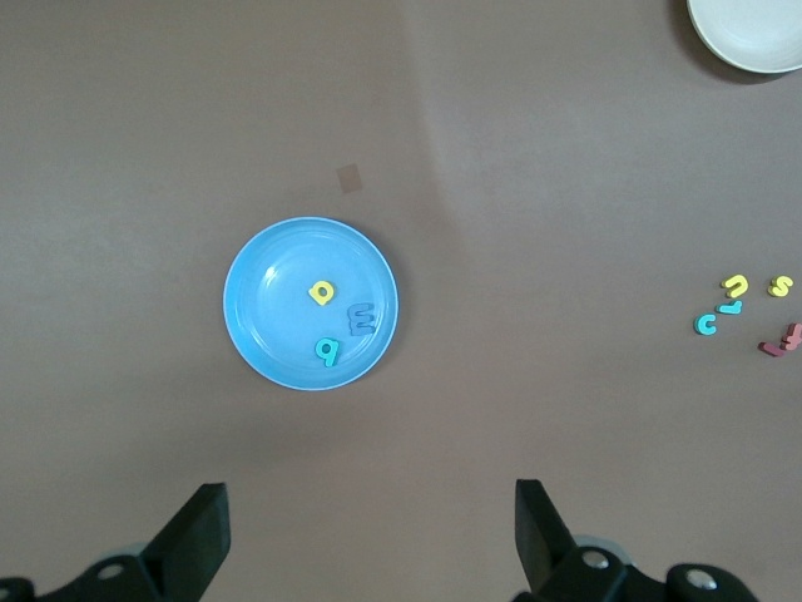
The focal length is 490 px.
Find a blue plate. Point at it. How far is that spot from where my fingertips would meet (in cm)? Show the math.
Where the fingertips would meet: pixel (374, 490), depth ≈ 16.4 cm
Blue plate: pixel (310, 295), depth ≈ 56.8 cm
Ahead = object depth − fingertip depth = 56.8 − 16.4 = 40.4 cm
Right of the fingertips ≈ -10.0 cm
Down from the fingertips ≈ -7.5 cm
Total distance = √(ahead² + right² + down²) = √(40.4² + (-10.0)² + (-7.5)²) = 42.3 cm
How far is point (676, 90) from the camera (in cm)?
55.2
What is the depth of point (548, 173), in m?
0.561
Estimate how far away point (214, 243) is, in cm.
56.5
